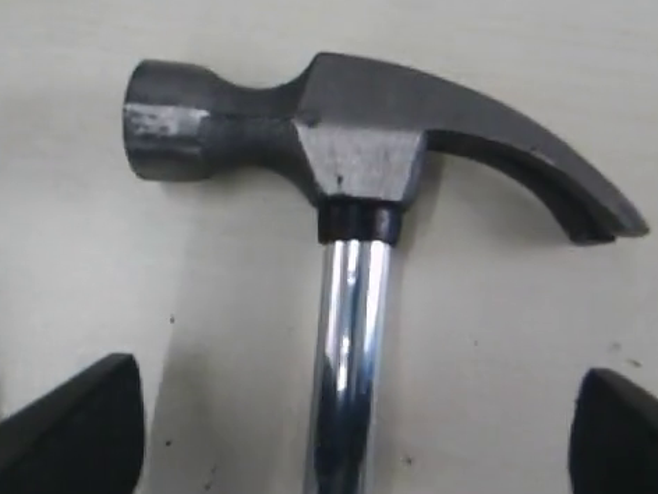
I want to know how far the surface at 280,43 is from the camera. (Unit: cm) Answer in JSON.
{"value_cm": 14.9}
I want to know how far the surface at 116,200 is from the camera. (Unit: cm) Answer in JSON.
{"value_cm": 14.3}
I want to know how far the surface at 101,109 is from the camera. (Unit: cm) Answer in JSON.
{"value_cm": 14.6}
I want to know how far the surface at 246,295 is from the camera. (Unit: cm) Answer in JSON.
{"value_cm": 14.0}
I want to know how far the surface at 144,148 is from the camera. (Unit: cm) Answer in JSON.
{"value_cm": 12.3}
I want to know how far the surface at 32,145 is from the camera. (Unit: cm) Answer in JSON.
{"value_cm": 14.4}
